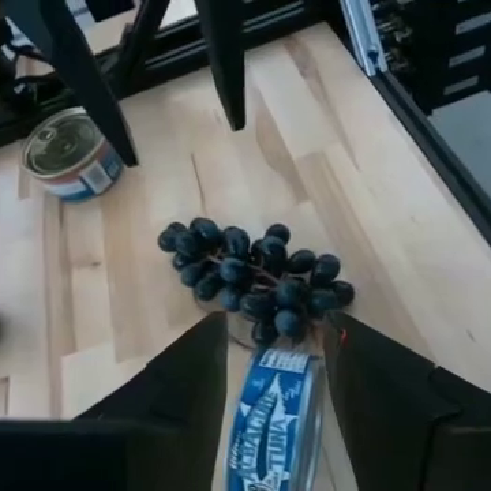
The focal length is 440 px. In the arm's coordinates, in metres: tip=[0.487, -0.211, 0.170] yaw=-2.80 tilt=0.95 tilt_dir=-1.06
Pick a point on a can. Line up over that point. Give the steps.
Can: at (274, 398)
Going straight down, the gripper lands at: (319, 426)
Offset right in the picture ≈ -0.018 m
Offset up in the picture ≈ 0.010 m
Picture right, in the arm's axes = (cos(yaw), sin(yaw)) = (cos(-2.80), sin(-2.80)) = (-0.942, -0.335)
Picture up, in the arm's axes = (-sin(yaw), cos(yaw)) = (0.335, -0.942)
Move = offset right · picture right + offset up · picture up = -0.018 · (-0.942, -0.335) + 0.010 · (0.335, -0.942) = (0.020, -0.003) m
Target = tip + move = (0.487, -0.211) + (0.020, -0.003) = (0.507, -0.214) m
Distance to move = √(0.020² + (-0.003)²) = 0.02022 m
Lined up to begin with (within 0.02 m)? 0.02022 ≥ 0.02, so no
